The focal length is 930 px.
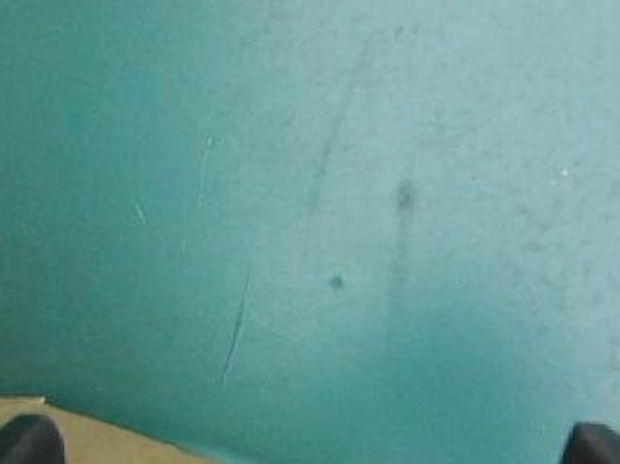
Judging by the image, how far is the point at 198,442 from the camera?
0.324 meters

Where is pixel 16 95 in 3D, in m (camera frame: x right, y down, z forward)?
(-0.108, -0.050, 0.345)

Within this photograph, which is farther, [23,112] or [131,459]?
[23,112]

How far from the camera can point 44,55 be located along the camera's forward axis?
1.132 feet

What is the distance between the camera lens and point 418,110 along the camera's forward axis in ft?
1.057

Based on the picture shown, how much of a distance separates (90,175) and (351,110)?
97 millimetres

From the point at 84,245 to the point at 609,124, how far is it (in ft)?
0.611

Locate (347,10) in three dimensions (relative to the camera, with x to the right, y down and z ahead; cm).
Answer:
(1.3, -7.8, 32.9)

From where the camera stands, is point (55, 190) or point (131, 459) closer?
point (131, 459)

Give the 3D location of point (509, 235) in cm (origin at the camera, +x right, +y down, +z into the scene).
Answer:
(6.6, 0.1, 31.3)

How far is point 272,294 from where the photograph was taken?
32.4 cm

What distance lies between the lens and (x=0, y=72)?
1.139 feet

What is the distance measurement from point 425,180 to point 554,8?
2.84 inches

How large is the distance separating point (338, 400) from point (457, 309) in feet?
0.167

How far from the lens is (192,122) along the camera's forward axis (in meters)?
0.334

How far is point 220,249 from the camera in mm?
328

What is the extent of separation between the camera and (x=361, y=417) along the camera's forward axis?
316 mm

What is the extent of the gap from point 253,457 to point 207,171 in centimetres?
10.1

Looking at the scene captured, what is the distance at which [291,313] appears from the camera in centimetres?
32.2
